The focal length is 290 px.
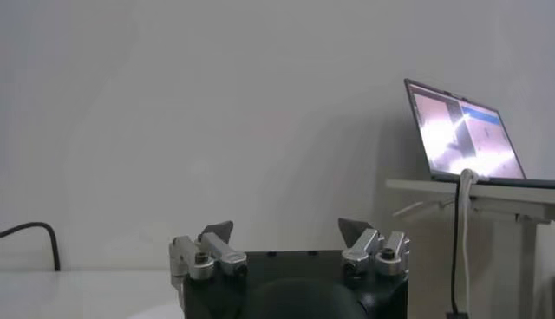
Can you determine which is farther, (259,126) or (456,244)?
(259,126)

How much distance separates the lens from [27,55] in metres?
0.473

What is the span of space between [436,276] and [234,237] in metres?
0.560

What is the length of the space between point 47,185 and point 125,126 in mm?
160

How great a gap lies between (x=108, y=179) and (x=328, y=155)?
47.4cm

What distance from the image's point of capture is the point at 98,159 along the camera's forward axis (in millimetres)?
520

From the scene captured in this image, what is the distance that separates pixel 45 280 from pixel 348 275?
525 millimetres

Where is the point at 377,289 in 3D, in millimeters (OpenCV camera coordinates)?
(45, 59, 134)

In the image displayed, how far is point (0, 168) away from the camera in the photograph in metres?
0.471

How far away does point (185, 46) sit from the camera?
1.874 feet

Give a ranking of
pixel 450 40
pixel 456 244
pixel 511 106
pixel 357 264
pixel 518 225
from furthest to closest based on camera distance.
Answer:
pixel 511 106 → pixel 450 40 → pixel 518 225 → pixel 456 244 → pixel 357 264

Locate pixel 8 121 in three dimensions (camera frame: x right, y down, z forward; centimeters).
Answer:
(-45.0, -6.8, 47.1)

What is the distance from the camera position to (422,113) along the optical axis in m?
0.693

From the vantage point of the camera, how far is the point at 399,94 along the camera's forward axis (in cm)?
79.7

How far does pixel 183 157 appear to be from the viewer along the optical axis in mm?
578

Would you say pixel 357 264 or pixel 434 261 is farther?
pixel 434 261

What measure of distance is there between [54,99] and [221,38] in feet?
1.064

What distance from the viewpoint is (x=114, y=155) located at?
530 millimetres

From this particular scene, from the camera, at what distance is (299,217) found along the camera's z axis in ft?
2.214

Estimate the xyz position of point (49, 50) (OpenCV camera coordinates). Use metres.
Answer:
(-0.392, -0.190, 0.484)

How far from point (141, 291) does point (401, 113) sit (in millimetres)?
737

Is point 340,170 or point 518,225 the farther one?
point 340,170

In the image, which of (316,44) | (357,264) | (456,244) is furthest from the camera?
(316,44)
